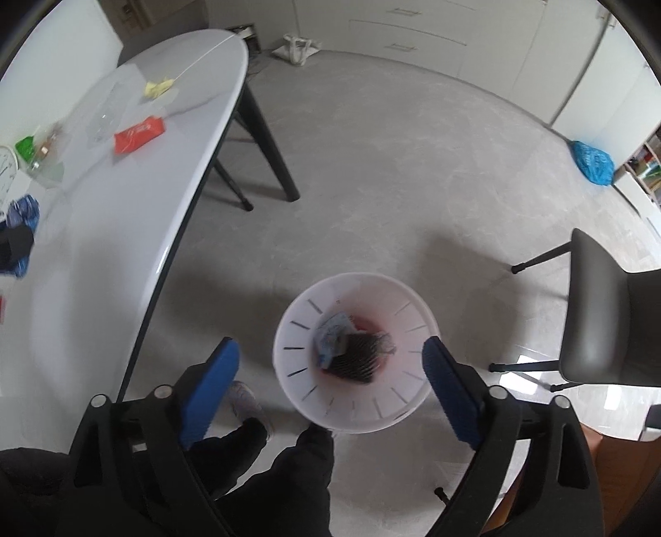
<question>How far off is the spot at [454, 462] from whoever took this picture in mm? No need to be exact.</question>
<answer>about 700 millimetres</answer>
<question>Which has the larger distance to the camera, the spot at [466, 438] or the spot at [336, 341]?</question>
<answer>the spot at [336, 341]</answer>
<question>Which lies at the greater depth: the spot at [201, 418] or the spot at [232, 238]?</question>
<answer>the spot at [232, 238]</answer>
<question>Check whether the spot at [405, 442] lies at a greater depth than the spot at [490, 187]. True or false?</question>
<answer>false</answer>
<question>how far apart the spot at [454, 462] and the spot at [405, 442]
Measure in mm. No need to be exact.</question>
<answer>about 250 millimetres</answer>
